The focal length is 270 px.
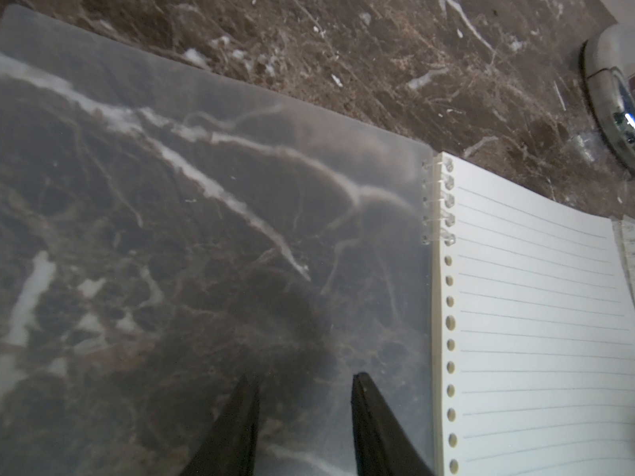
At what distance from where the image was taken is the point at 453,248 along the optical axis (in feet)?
0.495

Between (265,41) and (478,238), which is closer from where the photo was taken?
(265,41)

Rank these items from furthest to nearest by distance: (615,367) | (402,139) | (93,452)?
(615,367)
(402,139)
(93,452)

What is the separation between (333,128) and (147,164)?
0.085 meters

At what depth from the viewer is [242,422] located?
0.231 feet

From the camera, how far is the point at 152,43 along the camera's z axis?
104mm

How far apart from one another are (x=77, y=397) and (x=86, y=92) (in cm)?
9.6

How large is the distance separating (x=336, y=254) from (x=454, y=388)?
0.087 metres

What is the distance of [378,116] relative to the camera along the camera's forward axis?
0.148 meters

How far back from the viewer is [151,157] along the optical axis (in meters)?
0.096

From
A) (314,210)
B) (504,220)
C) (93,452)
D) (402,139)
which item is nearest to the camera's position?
(93,452)

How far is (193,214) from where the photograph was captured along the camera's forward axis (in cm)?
9.9

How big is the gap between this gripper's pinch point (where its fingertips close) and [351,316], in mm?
36

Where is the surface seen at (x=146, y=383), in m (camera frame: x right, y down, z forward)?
(-0.056, 0.045, 0.085)

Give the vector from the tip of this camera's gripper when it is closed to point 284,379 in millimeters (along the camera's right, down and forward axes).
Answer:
(-8, 1, 8)

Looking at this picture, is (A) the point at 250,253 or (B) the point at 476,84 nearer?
(A) the point at 250,253

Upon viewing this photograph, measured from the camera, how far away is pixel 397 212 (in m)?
0.141

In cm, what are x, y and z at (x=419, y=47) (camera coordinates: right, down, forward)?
(6.5, -11.4, 17.3)

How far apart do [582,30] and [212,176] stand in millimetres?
401

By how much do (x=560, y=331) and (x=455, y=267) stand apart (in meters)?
0.097

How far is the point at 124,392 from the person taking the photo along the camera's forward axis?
0.268 ft

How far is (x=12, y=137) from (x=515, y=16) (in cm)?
33.7

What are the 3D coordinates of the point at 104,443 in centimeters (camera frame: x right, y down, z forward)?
(-6.5, 5.9, 7.8)

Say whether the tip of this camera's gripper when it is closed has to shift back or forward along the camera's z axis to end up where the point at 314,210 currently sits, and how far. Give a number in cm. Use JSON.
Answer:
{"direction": "forward", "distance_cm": 2.6}

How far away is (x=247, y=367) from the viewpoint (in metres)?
0.098

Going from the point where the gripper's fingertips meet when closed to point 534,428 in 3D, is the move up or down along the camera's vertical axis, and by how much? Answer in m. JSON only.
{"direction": "down", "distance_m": 0.049}
